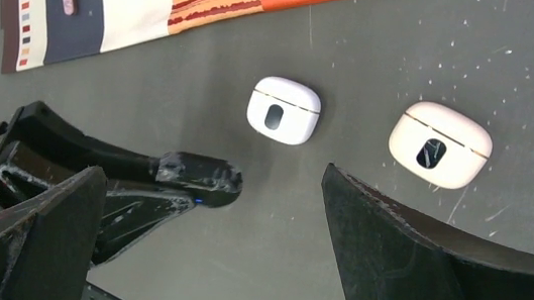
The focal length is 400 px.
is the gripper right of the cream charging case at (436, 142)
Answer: no
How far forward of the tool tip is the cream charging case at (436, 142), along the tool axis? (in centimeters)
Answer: approximately 6.1cm
